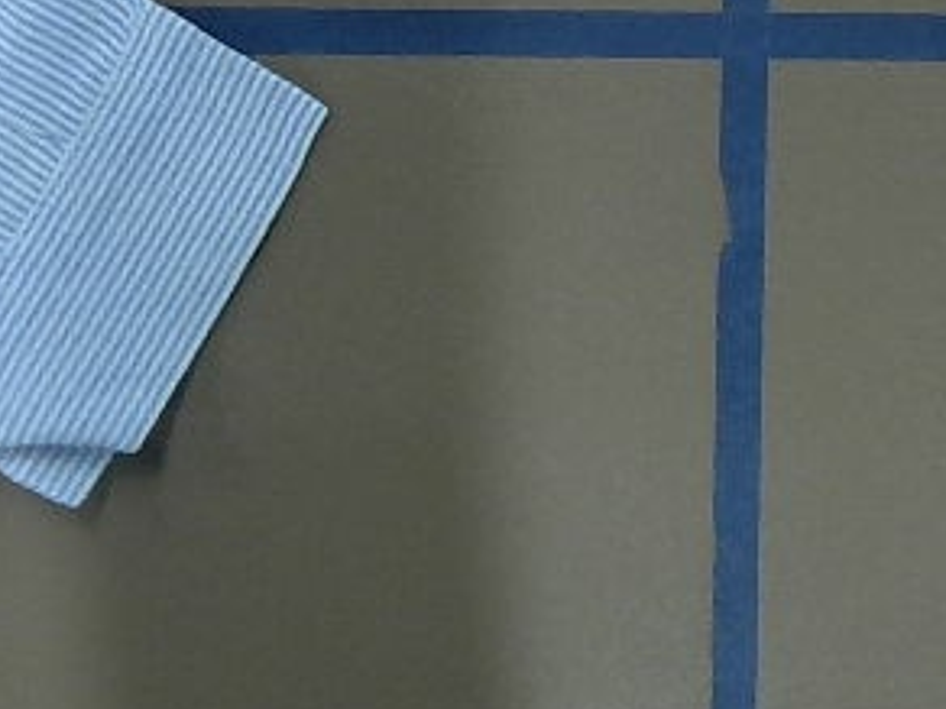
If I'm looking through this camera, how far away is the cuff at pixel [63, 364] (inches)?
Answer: ~12.4 inches
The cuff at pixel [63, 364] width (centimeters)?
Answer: ~4.4 centimeters
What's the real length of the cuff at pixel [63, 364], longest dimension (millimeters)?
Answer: ~100 millimeters
